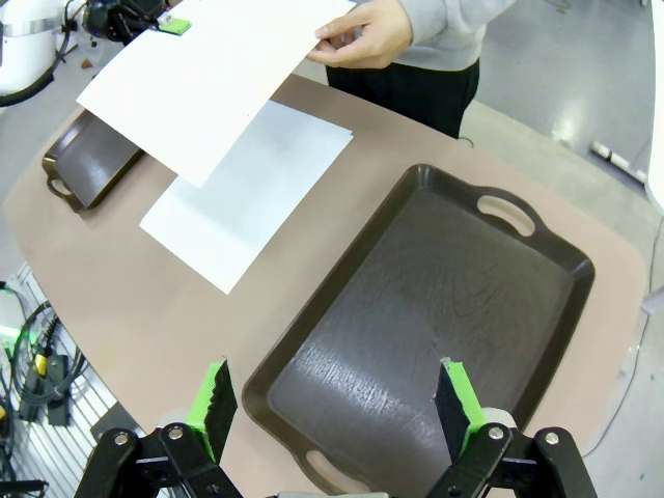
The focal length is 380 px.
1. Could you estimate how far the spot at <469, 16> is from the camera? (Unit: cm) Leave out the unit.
39.4
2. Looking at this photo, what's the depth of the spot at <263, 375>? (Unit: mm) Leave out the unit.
412
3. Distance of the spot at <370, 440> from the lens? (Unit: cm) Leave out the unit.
38.1
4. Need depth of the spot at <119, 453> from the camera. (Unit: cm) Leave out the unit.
7.8
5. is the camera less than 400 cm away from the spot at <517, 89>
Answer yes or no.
Yes.
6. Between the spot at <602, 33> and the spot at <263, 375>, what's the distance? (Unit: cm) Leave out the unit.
314.0
